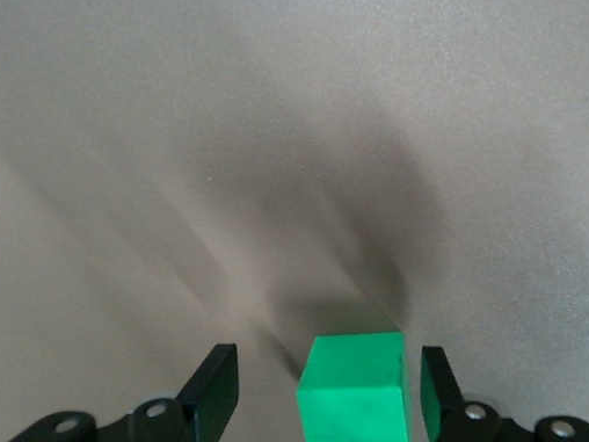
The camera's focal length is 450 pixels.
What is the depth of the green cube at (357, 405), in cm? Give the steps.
Actual size ≈ 3.0 cm
Edges: (300, 409), (406, 403)
Size in pixels = sqrt((406 - 300)^2 + (409 - 403)^2) = 106 px
Depth = focal length * actual size / size in pixels = 450 * 3.0 / 106 = 12.7 cm
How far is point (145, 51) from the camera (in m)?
0.144
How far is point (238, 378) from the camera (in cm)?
16.1
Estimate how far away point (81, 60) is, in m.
0.148
